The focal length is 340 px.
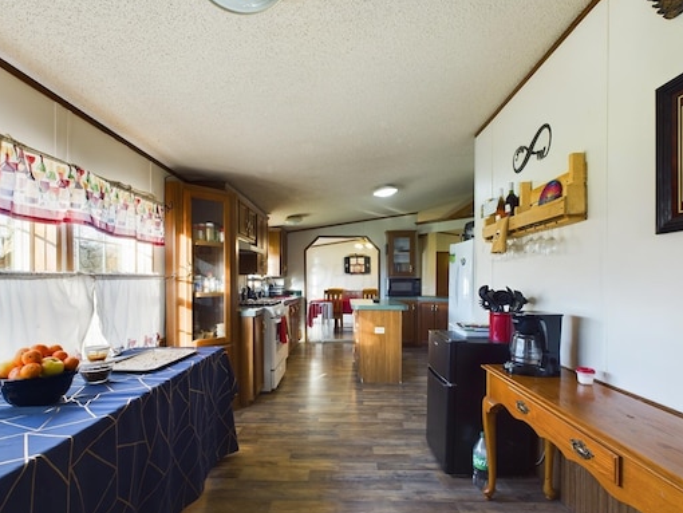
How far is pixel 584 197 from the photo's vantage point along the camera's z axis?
1.62 meters

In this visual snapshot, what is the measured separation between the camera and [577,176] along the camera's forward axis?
163cm

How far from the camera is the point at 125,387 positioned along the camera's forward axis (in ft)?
4.63

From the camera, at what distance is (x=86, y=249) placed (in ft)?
7.13

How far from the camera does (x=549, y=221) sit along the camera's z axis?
1821 mm

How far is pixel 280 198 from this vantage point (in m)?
4.61

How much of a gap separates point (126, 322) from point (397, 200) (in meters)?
4.25

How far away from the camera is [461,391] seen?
2.03 metres

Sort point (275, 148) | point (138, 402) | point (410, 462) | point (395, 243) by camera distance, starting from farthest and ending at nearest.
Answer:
point (395, 243) → point (275, 148) → point (410, 462) → point (138, 402)

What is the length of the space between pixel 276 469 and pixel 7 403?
145 centimetres

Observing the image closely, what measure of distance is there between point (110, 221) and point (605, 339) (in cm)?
287

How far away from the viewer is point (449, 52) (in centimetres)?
184

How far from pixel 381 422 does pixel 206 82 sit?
2771 mm

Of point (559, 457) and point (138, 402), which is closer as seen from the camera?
point (138, 402)

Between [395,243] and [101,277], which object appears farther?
[395,243]

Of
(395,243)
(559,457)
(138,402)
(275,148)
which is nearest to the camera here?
(138,402)

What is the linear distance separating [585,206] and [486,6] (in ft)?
3.31

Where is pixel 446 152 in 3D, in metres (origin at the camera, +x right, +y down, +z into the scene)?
(1.06, -1.04, 3.47)

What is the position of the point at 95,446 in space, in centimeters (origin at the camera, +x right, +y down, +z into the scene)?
(-78, 60, 103)

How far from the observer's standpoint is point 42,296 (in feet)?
5.67

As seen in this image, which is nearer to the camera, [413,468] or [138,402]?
[138,402]

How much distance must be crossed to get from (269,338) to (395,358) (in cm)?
155

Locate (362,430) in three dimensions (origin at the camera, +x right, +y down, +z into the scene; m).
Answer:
(0.17, 1.42, 2.66)
